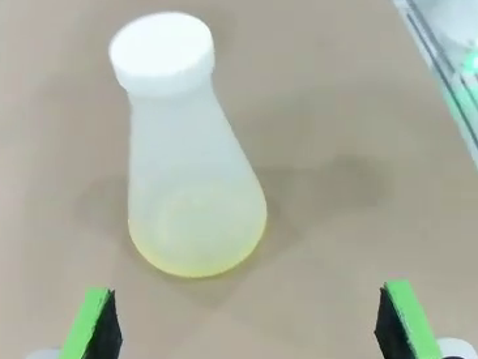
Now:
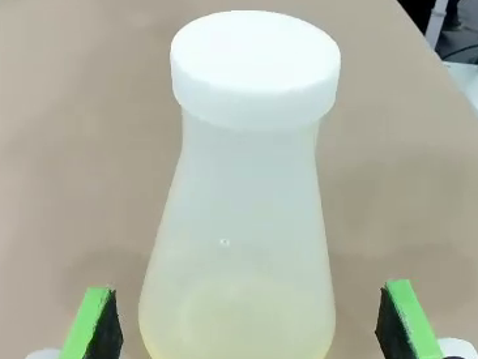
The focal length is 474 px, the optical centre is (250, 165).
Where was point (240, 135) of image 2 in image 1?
[153, 102]
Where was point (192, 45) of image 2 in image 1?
[123, 51]
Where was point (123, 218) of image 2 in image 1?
[118, 155]
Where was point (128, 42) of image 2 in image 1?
[115, 8]
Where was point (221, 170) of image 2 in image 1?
[149, 122]
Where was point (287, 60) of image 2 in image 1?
[177, 55]
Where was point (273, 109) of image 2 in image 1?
[167, 86]
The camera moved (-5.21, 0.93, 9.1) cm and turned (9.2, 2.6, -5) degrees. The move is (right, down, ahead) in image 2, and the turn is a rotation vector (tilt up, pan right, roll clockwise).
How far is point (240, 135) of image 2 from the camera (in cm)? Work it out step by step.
In image 1: (153, 102)
Lens distortion: small
Without the rotation = (153, 102) rotated by (-9.2, -2.6, 5) degrees = (134, 169)
Parallax in x = 134 - 240 = -106 px
Pixels from centre = 134 - 250 = -116 px
Depth = (focal length * move right - pixels from centre * move ahead) / parallax = (474 * (-5.21) - (-116) * 9.1) / (-106) = (-2469.54 - (-1055.6)) / (-106) = -1413.94 / (-106) = 13.3 cm
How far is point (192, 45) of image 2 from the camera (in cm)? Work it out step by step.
In image 1: (123, 51)
Lens distortion: too large to triangulate
Estimated depth ≈ 13.3 cm
